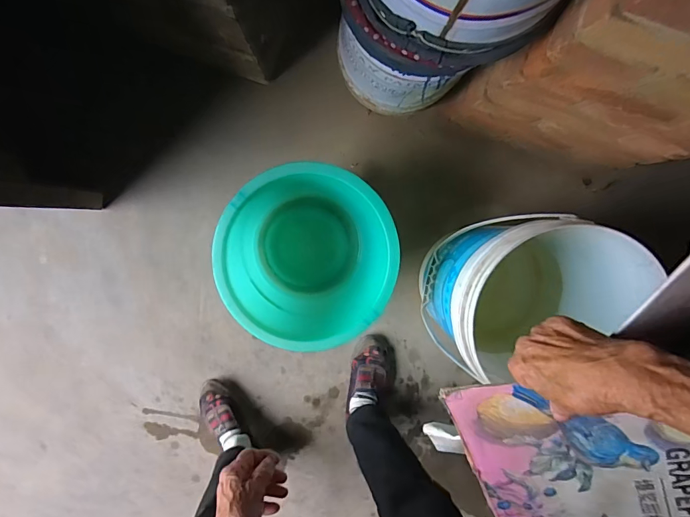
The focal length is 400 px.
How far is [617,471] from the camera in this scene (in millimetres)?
453

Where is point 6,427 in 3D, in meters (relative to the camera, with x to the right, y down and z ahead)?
(-0.803, 0.400, 0.868)

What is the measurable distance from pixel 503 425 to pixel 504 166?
24.90 inches

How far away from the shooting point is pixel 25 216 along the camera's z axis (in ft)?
2.712

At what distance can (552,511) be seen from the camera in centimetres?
49.5

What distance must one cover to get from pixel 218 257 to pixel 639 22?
0.595m

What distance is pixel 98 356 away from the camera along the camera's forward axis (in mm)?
888

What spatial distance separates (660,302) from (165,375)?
91.5cm

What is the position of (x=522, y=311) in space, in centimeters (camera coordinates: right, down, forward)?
(38.7, 11.7, 92.7)

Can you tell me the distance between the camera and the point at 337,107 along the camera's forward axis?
0.867 m

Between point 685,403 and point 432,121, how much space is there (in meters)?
0.721

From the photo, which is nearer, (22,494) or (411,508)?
(411,508)

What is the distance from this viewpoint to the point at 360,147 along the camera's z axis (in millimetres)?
890

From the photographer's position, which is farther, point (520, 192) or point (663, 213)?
point (663, 213)

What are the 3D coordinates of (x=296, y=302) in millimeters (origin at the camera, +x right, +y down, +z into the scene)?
(-105, 92, 824)

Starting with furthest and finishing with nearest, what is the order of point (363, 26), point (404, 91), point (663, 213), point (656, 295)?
point (663, 213) > point (404, 91) > point (363, 26) > point (656, 295)

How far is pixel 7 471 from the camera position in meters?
0.882

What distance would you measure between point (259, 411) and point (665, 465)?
29.20 inches

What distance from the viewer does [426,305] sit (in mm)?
795

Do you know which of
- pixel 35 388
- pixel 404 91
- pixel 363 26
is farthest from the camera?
pixel 35 388

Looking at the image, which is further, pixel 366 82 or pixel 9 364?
pixel 9 364

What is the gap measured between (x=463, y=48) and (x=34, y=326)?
1052mm

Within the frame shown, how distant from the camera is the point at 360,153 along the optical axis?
2.929 feet
